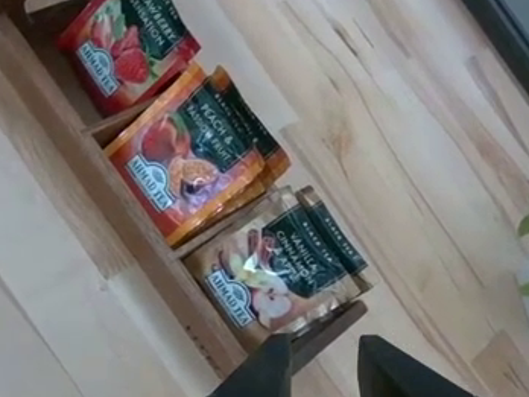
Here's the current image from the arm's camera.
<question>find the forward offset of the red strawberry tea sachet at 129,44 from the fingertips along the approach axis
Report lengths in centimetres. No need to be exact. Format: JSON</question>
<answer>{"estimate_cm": 20}</answer>
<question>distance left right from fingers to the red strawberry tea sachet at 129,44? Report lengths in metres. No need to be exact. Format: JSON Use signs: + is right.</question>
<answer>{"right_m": -0.09}</answer>
